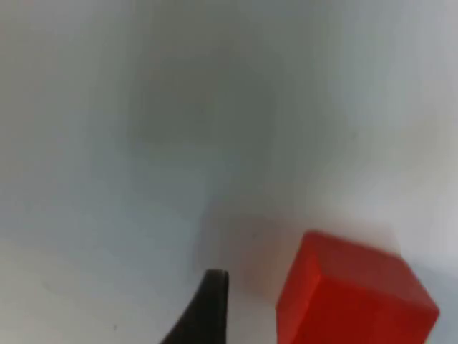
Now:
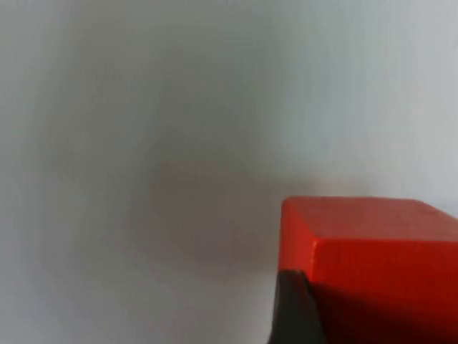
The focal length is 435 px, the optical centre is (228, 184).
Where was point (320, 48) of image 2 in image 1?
[360, 47]
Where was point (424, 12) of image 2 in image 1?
out of view
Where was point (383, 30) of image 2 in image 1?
[425, 33]
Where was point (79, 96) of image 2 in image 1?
[138, 81]
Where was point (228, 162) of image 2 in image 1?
[265, 147]
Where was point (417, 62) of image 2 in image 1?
[456, 66]
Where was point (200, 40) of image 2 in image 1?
[247, 35]
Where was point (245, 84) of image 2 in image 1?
[286, 77]
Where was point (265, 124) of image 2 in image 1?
[302, 115]
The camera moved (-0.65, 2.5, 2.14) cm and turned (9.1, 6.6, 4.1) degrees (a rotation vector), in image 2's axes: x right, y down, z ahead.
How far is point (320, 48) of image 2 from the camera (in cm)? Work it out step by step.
In image 1: (360, 47)
Lens distortion: small
Corrected for the turn = (360, 47) rotated by (-9.1, -6.6, -4.1) degrees = (296, 116)
Shift in y = 116 - 48 = 68 px
Pixels from centre = 116 - 184 = -68 px
Depth = (focal length * move down - pixels from centre * move ahead) / shift = (435 * 2.5 - (-68) * 2.14) / 68 = (1087.5 - (-145.52)) / 68 = 1233.02 / 68 = 18.1 cm
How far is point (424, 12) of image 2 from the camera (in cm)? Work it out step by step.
In image 1: out of view, so can't triangulate
Depth ~ 17.8 cm
